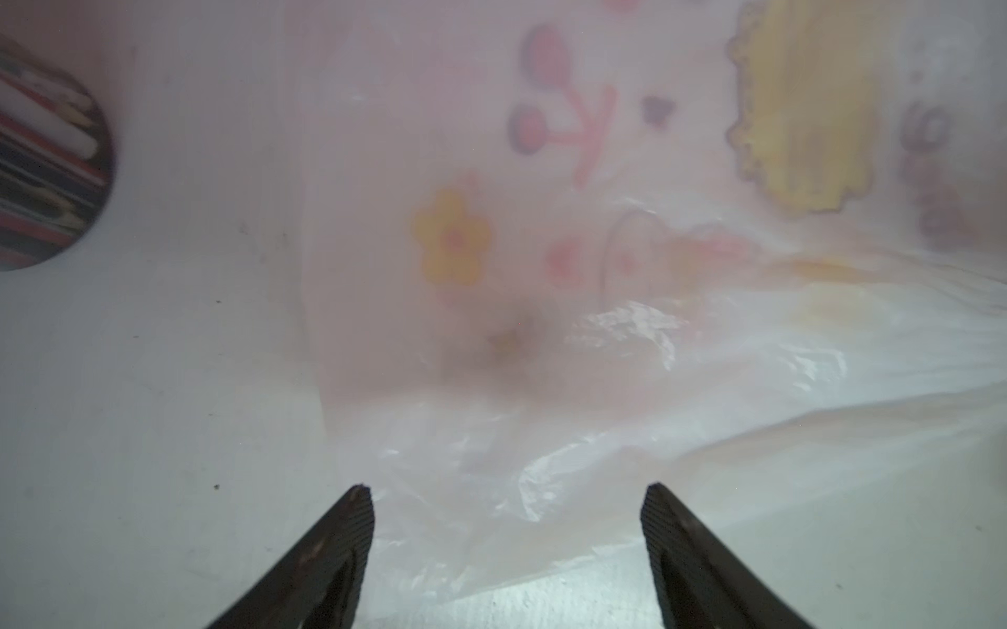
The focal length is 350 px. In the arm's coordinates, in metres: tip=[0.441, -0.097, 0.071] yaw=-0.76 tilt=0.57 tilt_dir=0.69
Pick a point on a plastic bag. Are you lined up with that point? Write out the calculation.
Plastic bag: at (655, 221)
Where the gripper would land: (496, 449)
Offset right in the image ≈ 0.070 m
Offset up in the image ≈ 0.092 m
Image right, in the arm's axes = (cos(yaw), sin(yaw)) = (cos(-0.76), sin(-0.76)) = (0.725, -0.689)
Image up, in the arm's axes = (-sin(yaw), cos(yaw)) = (0.689, 0.725)
Move = offset right · image right + offset up · image up = 0.070 · (0.725, -0.689) + 0.092 · (0.689, 0.725) = (0.114, 0.018) m
Goal = tip + move = (0.441, -0.097) + (0.114, 0.018) = (0.555, -0.079) m
Distance to move = √(0.114² + 0.018²) = 0.115 m
Lined up (within 0.02 m)? 0.115 ≥ 0.02, so no
